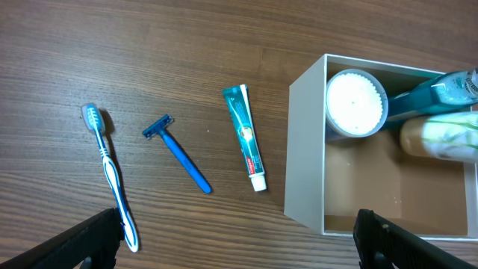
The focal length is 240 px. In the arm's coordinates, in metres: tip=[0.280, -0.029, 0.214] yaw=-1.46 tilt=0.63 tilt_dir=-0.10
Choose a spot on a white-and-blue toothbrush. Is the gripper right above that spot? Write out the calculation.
White-and-blue toothbrush: pixel (92, 116)
Spot straight below the gripper: (211, 187)
Error right in the picture ≈ -0.144 m
Error up in the picture ≈ 0.084 m
Picture right, in the arm's axes = (cos(yaw), sin(yaw)) = (cos(-1.46), sin(-1.46)) = (0.111, -0.994)
Picture up, in the arm's axes = (-sin(yaw), cos(yaw)) = (0.994, 0.111)
Move = error right × picture right + error up × picture up = -0.144 × (0.111, -0.994) + 0.084 × (0.994, 0.111) = (0.068, 0.152) m
Goal = tip + move = (0.280, -0.029) + (0.068, 0.152) = (0.348, 0.123) m
Length of the move = √(0.068² + 0.152²) = 0.167 m
Lined up (within 0.02 m)? 0.167 ≥ 0.02, so no
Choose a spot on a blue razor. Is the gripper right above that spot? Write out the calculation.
Blue razor: pixel (157, 128)
Spot straight below the gripper: (211, 187)
Error right in the picture ≈ -0.071 m
Error up in the picture ≈ 0.074 m
Picture right, in the arm's axes = (cos(yaw), sin(yaw)) = (cos(-1.46), sin(-1.46)) = (0.111, -0.994)
Picture up, in the arm's axes = (-sin(yaw), cos(yaw)) = (0.994, 0.111)
Move = error right × picture right + error up × picture up = -0.071 × (0.111, -0.994) + 0.074 × (0.994, 0.111) = (0.066, 0.079) m
Goal = tip + move = (0.280, -0.029) + (0.066, 0.079) = (0.346, 0.050) m
Length of the move = √(0.066² + 0.079²) = 0.103 m
Lined up (within 0.02 m)? 0.103 ≥ 0.02, so no
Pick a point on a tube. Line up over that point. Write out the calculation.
Tube: pixel (234, 93)
Spot straight below the gripper: (211, 187)
Error right in the picture ≈ 0.028 m
Error up in the picture ≈ 0.127 m
Picture right, in the arm's axes = (cos(yaw), sin(yaw)) = (cos(-1.46), sin(-1.46)) = (0.111, -0.994)
Picture up, in the arm's axes = (-sin(yaw), cos(yaw)) = (0.994, 0.111)
Move = error right × picture right + error up × picture up = 0.028 × (0.111, -0.994) + 0.127 × (0.994, 0.111) = (0.129, -0.014) m
Goal = tip + move = (0.280, -0.029) + (0.129, -0.014) = (0.409, -0.043) m
Length of the move = √(0.129² + (-0.014)²) = 0.130 m
Lined up already (within 0.02 m)? 0.130 ≥ 0.02, so no
